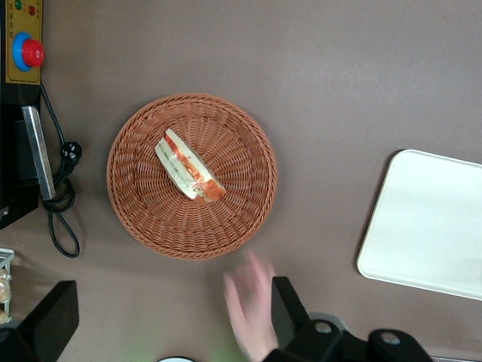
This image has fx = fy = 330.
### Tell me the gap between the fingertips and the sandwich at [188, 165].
15.1 in

